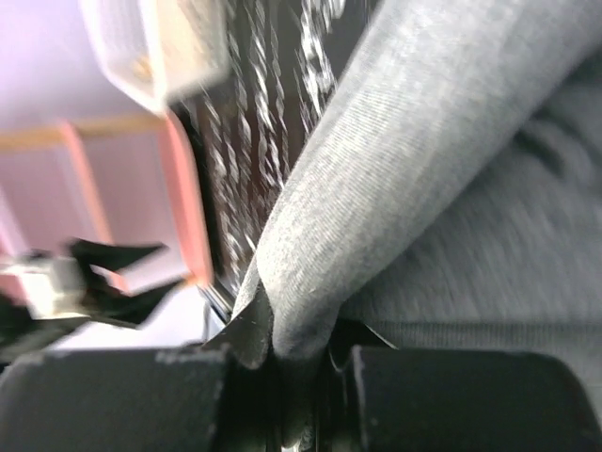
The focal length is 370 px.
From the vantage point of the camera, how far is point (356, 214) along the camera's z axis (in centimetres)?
7.9

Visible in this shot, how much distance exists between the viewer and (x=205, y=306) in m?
0.98

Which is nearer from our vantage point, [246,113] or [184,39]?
[184,39]

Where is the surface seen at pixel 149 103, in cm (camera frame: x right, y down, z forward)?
(-19.4, -15.8, 45.5)

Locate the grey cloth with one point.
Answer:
(376, 188)

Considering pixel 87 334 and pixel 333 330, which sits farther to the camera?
pixel 87 334

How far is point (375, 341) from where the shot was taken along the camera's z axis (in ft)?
0.26

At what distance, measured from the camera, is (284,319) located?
81 mm

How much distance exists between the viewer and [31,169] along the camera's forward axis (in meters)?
0.65

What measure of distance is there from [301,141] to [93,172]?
0.50 metres

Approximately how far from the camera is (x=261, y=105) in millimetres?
441

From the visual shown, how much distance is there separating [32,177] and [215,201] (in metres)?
0.33

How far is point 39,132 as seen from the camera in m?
0.57

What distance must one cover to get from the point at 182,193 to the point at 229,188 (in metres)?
0.17

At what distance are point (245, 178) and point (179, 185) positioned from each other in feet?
0.85

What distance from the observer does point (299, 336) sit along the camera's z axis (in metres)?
0.08

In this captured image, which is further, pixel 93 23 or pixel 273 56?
pixel 93 23

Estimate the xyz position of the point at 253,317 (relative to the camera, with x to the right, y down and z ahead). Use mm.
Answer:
(-13, 22, 94)
